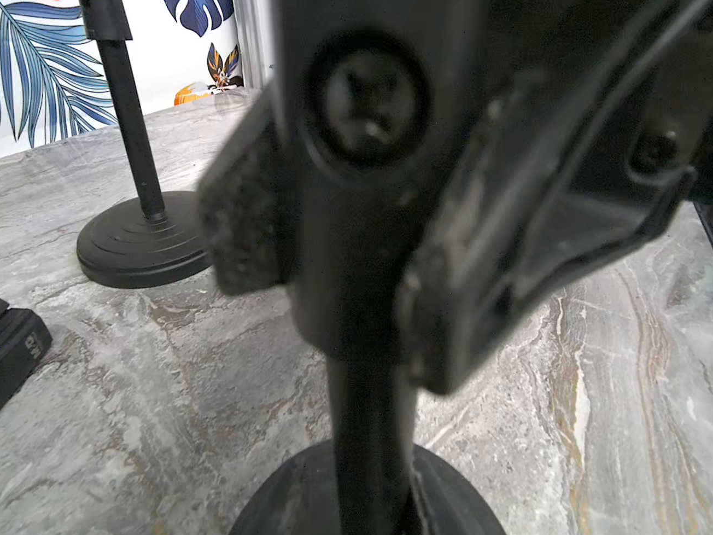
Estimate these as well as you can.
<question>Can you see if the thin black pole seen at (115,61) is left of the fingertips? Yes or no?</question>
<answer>yes</answer>
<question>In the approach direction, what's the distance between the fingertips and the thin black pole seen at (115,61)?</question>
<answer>Around 8 inches forward.</answer>
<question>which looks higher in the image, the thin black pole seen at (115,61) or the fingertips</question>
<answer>In the image, the thin black pole seen at (115,61) appears higher than the fingertips.</answer>
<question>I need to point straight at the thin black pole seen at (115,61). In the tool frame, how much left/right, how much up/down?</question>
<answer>Move 6 inches left and 4 inches up.</answer>
